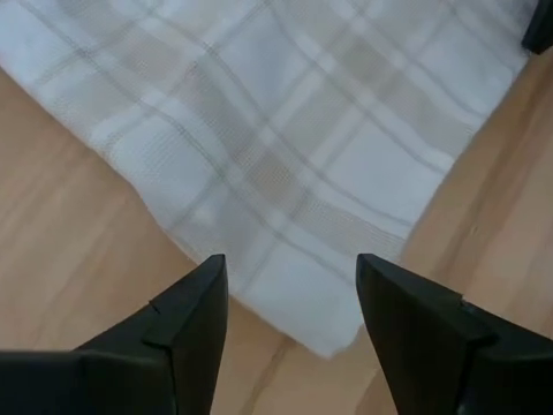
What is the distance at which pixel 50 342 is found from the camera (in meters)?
0.144

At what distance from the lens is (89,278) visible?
5.90 inches

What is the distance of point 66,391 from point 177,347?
0.027 meters

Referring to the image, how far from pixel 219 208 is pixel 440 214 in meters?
0.110

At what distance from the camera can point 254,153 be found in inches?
6.68

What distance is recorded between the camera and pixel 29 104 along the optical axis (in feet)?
0.493

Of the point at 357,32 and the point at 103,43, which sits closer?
the point at 103,43

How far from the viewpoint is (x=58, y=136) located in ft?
0.498

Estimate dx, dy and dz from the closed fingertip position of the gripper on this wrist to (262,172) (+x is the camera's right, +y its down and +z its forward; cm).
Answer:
(-1.1, -3.6, 6.0)

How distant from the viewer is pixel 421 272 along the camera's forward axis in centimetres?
18.4

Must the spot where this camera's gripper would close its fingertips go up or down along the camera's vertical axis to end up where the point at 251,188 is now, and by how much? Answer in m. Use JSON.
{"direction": "up", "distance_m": 0.029}

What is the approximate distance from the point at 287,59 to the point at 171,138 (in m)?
0.068

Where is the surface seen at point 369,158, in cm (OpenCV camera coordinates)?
(4.4, -2.3, 18.1)

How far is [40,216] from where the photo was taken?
14.8 cm

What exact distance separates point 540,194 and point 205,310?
0.203 meters

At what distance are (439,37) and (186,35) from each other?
129 millimetres

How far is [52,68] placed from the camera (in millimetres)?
149

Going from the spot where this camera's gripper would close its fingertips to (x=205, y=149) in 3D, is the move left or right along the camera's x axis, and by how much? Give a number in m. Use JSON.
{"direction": "left", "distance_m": 0.035}

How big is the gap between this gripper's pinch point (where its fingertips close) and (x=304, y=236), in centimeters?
6.2

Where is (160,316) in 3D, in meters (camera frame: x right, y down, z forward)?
(-0.021, 0.020, 0.067)

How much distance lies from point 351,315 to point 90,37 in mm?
168

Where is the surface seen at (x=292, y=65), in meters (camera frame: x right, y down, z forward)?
(0.007, -0.067, 0.176)

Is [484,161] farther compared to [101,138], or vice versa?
[484,161]

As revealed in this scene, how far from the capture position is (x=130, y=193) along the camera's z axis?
6.17 inches

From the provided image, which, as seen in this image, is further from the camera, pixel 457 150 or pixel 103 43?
pixel 457 150
